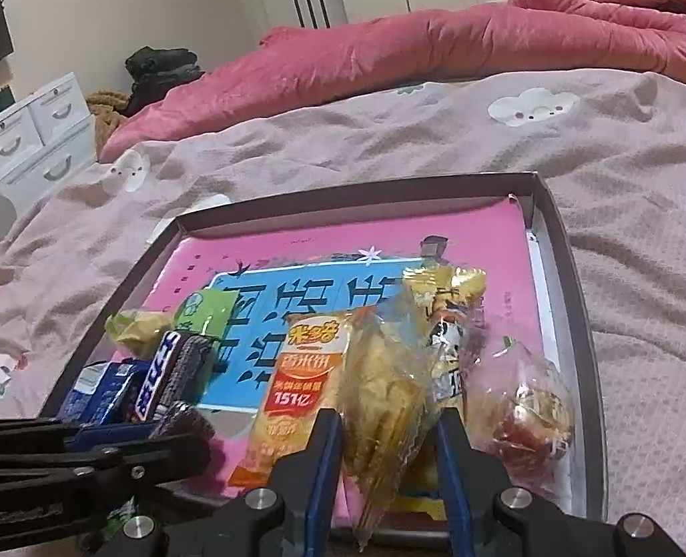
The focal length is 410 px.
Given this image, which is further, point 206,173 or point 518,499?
point 206,173

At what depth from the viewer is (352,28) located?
0.719 m

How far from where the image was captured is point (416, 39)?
0.590m

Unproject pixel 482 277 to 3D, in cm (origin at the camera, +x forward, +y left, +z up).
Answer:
(17.9, -6.3, 0.1)

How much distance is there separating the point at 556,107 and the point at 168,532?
45.2cm

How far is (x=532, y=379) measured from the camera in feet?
0.425

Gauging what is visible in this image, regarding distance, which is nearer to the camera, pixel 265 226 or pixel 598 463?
pixel 598 463

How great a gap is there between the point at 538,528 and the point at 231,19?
349.4cm

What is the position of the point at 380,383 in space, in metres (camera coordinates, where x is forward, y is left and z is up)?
(0.109, -0.010, -0.029)

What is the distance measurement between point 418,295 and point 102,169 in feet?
2.031

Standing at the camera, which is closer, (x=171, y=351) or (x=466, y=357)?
(x=466, y=357)

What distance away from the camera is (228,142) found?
1.632ft

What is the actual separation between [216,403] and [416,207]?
0.611 feet

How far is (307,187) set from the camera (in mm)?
365

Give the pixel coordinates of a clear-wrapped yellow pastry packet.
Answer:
[382,408]

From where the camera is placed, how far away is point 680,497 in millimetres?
97

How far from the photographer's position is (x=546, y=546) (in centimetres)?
5.4

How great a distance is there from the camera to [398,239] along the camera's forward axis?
10.81 inches
